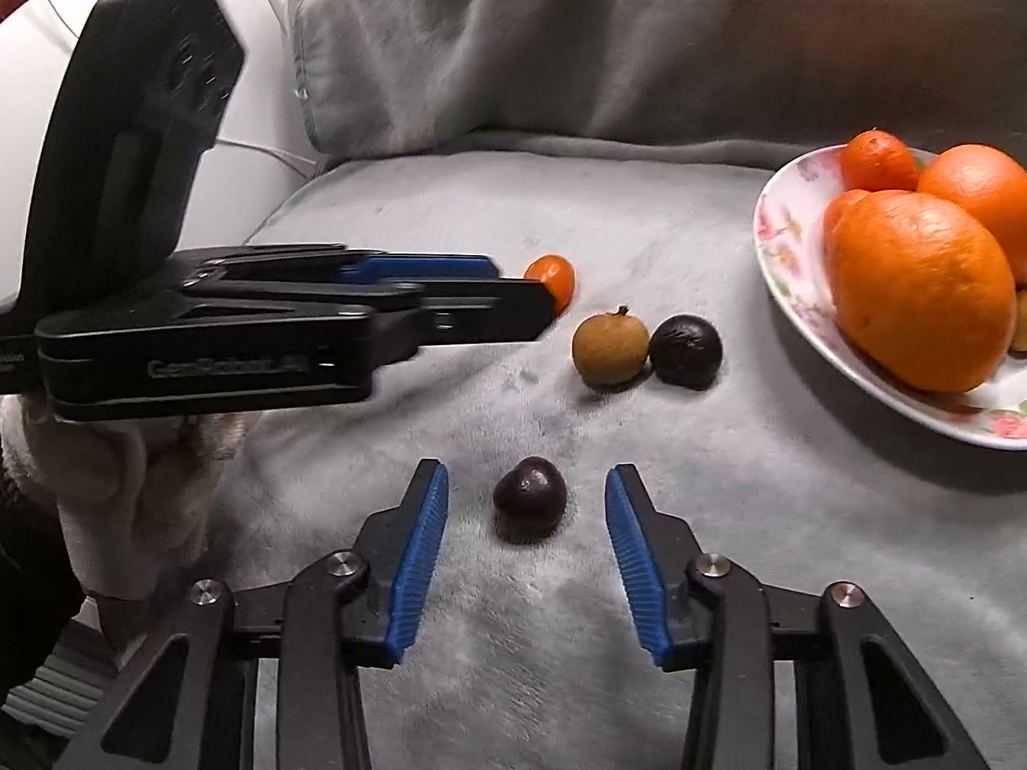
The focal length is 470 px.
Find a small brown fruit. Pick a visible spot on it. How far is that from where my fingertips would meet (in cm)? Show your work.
Where the fingertips would meet: at (525, 484), depth ≈ 12.9 cm
Small brown fruit: at (609, 347), depth ≈ 16.4 cm
Forward = object depth - fingertip depth = 16.4 - 12.9 = 3.5 cm
Right of the fingertips ≈ 3.0 cm
Down from the fingertips ≈ -3.9 cm
Total distance = √(forward² + right² + down²) = √(3.5² + 3.0² + (-3.9)²) = 6.0 cm
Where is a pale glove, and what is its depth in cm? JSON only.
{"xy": [130, 488], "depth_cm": 9.9}
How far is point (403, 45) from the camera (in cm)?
30.9
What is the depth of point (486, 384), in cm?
19.5
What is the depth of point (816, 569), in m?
0.106
